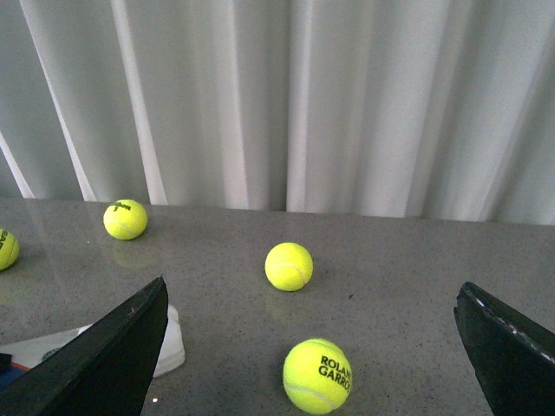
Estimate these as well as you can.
distance from the spot at pixel 459,282 to the yellow-green ball near 317,375? Answer in centimeters. -> approx. 31.5 cm
Which of the yellow-green ball near 317,375 and the spot at pixel 380,311 is the camera farther from? -> the spot at pixel 380,311
Please report the distance between the lens and the spot at pixel 401,204. Answer in centimeters. -> approx. 67.0 cm
